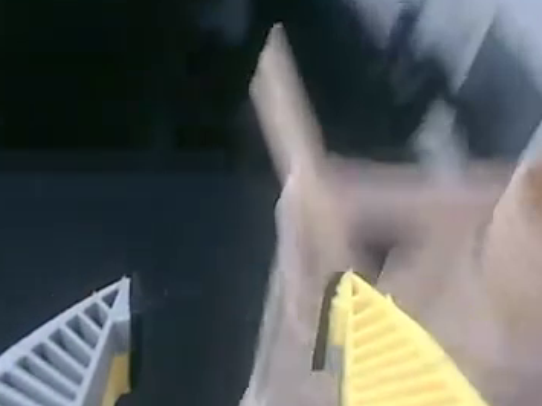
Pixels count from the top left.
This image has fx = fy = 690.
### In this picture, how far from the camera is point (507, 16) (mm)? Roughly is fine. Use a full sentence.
The range from the camera to point (507, 16) is 1080mm.

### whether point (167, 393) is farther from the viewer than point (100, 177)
No

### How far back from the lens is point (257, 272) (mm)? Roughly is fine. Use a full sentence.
The scene depth at point (257, 272) is 382mm.

